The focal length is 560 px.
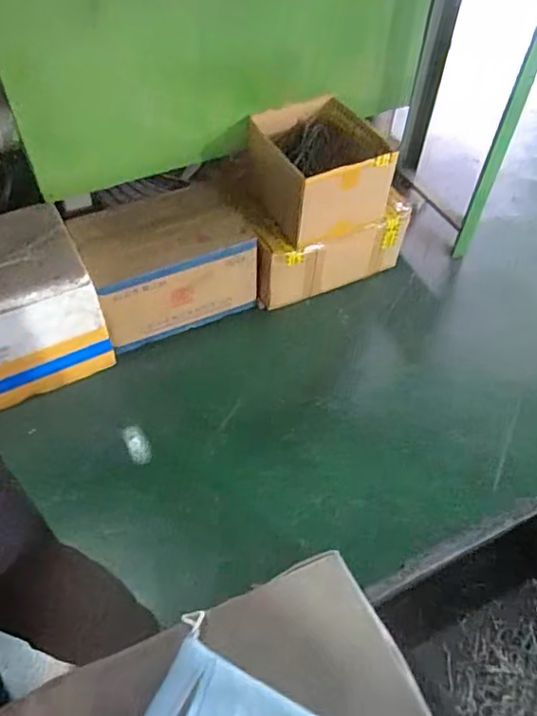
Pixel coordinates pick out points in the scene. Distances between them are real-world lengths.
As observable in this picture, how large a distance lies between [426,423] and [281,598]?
3.403 ft

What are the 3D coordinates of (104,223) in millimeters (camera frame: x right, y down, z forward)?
(-421, -346, 1442)

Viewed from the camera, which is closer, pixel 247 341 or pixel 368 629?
pixel 368 629

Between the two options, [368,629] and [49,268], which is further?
[49,268]

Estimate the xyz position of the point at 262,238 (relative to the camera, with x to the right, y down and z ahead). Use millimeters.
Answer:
(-17, -307, 1452)

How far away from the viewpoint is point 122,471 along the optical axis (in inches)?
51.89

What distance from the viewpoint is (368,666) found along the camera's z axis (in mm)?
465

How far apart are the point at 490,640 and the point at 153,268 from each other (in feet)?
3.333

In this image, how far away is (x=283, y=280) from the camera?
1520 mm

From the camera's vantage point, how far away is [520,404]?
1.499 metres

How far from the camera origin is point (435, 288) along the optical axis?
1.841 meters

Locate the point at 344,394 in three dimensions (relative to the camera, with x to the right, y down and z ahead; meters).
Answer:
(0.210, 0.100, 1.558)

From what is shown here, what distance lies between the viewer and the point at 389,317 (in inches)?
65.96

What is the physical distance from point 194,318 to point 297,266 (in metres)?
0.313

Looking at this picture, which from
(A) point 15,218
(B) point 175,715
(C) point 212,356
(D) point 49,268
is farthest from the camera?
(C) point 212,356

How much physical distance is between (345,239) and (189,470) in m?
0.770

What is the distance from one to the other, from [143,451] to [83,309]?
0.359 meters

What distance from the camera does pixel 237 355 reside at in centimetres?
164.1

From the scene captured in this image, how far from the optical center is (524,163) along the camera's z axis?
2.332 meters

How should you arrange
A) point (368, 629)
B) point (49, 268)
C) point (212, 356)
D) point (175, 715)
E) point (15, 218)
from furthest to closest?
point (212, 356), point (15, 218), point (49, 268), point (368, 629), point (175, 715)

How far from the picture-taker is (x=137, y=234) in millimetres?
1442

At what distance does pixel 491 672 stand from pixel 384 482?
72.6 cm

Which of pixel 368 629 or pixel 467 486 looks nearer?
pixel 368 629
